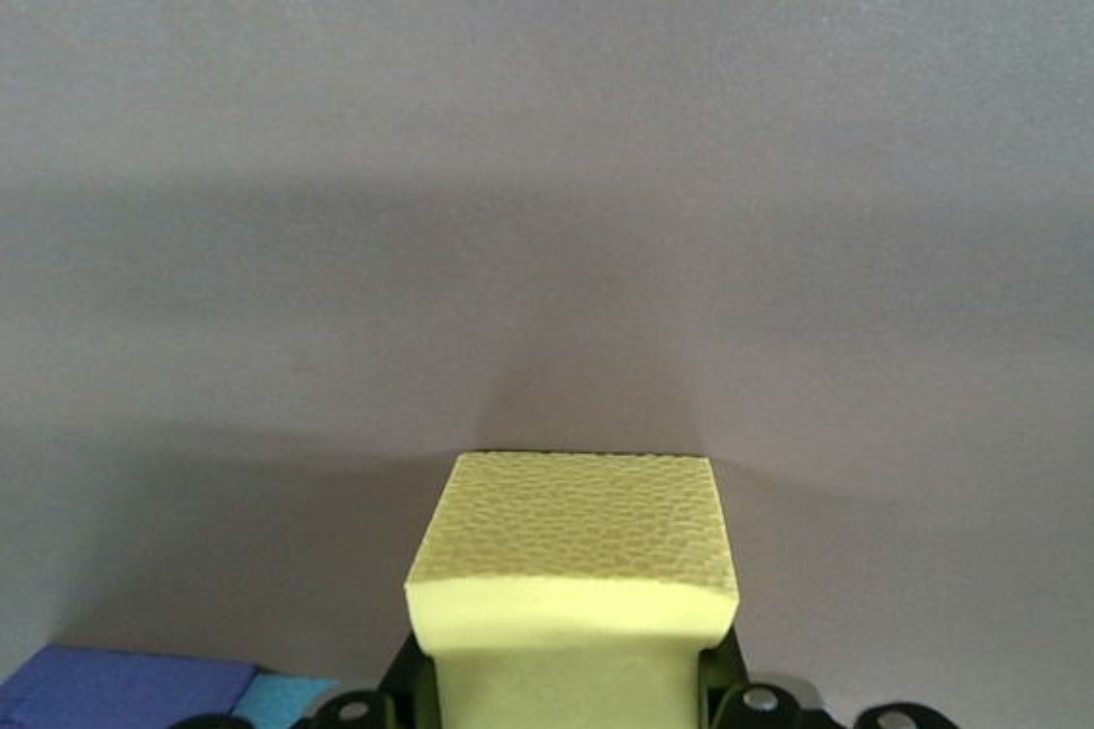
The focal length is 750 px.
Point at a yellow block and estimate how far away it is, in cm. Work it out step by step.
Pixel: (571, 586)
Opposite edges: (419, 637), (720, 637)
Span in pixels = 720 - 419 = 301 px
Real span ≈ 5.2 cm
Depth = focal length · real span / span in pixels = 750 · 5.2 / 301 = 13.0 cm
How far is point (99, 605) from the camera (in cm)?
20.5
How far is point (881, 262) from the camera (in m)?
0.171
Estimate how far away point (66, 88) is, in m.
0.162
